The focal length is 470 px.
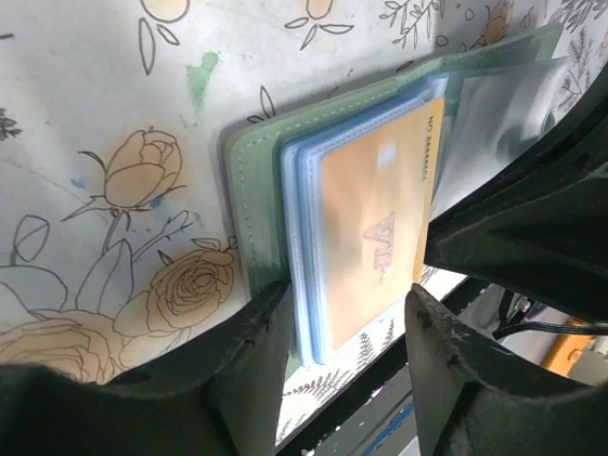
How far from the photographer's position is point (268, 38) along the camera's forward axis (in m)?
0.11

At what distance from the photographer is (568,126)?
0.15m

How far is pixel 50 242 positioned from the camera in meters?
0.10

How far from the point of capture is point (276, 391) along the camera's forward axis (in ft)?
0.38

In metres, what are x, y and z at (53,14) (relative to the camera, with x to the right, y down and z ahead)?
(-0.041, -0.035, 0.081)

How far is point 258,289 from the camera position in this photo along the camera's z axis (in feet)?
0.48

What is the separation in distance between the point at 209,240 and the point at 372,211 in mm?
52

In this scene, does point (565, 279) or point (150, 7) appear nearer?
point (150, 7)

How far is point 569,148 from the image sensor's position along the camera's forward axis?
15.4cm

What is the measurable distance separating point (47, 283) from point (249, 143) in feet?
0.18

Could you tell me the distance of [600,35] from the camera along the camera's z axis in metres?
0.24

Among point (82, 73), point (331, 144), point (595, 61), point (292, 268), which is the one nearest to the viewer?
point (82, 73)

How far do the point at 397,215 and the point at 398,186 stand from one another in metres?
0.01

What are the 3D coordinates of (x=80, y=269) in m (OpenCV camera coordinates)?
(-0.048, 0.009, 0.107)

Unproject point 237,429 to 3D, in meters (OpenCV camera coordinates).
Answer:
(-0.011, 0.033, 0.077)

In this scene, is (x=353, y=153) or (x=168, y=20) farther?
(x=353, y=153)

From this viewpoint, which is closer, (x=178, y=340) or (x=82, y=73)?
(x=82, y=73)

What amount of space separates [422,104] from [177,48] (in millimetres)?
75

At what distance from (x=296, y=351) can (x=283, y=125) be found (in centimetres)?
8.9

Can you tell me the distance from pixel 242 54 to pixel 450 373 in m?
0.08

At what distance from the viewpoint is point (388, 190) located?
14.8 cm

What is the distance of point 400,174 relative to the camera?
0.488 ft

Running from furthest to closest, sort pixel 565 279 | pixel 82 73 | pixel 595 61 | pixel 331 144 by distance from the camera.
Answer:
pixel 595 61 > pixel 565 279 > pixel 331 144 > pixel 82 73
